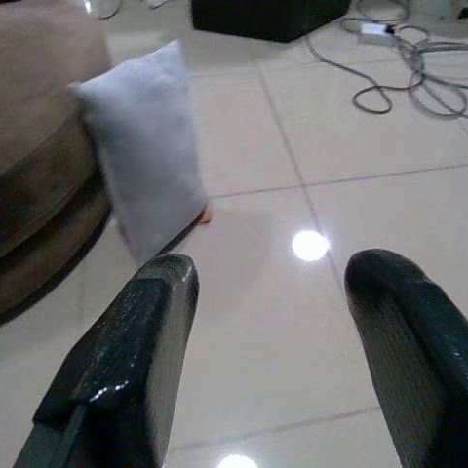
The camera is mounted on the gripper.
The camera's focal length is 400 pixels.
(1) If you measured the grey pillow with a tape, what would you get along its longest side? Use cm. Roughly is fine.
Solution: 36 cm.
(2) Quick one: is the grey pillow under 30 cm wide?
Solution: Yes.
